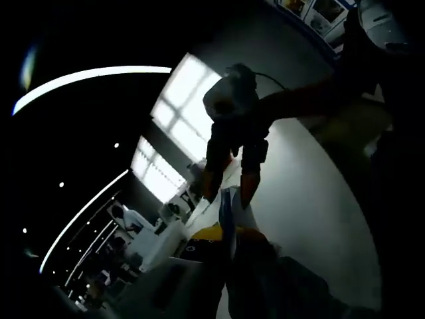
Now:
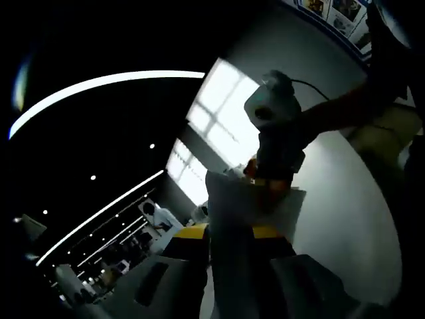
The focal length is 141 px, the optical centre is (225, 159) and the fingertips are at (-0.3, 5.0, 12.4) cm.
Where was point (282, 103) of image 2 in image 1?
[242, 95]
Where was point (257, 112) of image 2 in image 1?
[217, 105]
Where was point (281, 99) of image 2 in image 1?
[242, 91]
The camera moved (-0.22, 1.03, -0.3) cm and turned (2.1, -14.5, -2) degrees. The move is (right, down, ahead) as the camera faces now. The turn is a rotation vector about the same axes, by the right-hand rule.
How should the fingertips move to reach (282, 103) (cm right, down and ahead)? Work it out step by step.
Match in image 1: (242, 95)
Lens distortion: too large to triangulate
Depth ≈ 16.7 cm
Right of the camera ≈ 7.7 cm
Down from the camera ≈ -7.6 cm
From the fingertips = (right, down, depth) − fingertips = (7.7, -7.6, 16.7) − (-0.3, 5.0, 12.4) = (8.0, -12.6, 4.3) cm
Is that point where the fingertips would close? no
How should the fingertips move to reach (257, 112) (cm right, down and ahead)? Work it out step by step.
Match in image 1: (217, 105)
Lens distortion: small
Without the rotation = (217, 105) rotated by (-2.1, 14.5, 2) degrees = (255, 110)
Disparity in x = 255 − 257 = -2 px, too small to triangulate
Depth ≈ 18.1 cm
Right of the camera ≈ 4.5 cm
Down from the camera ≈ -6.5 cm
From the fingertips = (right, down, depth) − fingertips = (4.5, -6.5, 18.1) − (-0.3, 5.0, 12.4) = (4.8, -11.5, 5.7) cm
Is that point where the fingertips would close? no
